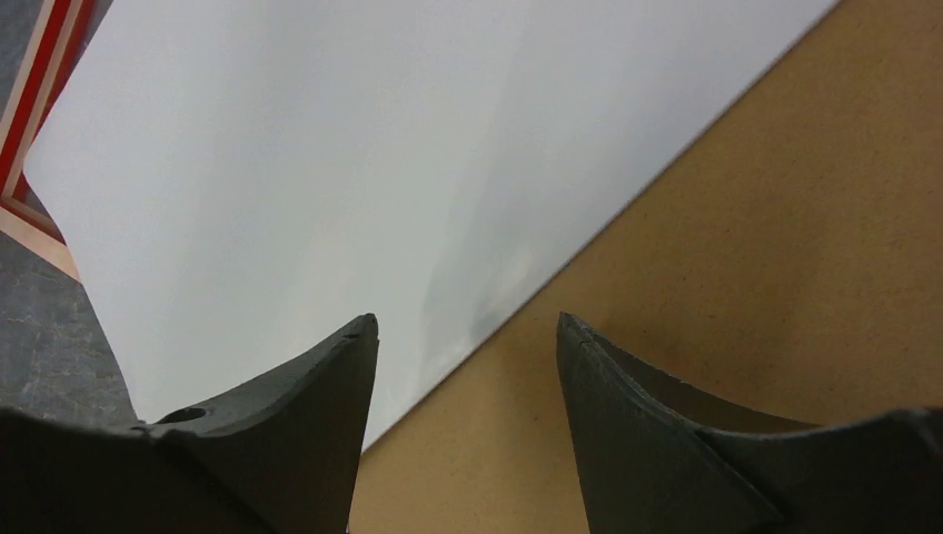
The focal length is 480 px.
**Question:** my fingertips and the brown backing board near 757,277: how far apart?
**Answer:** around 9.1 cm

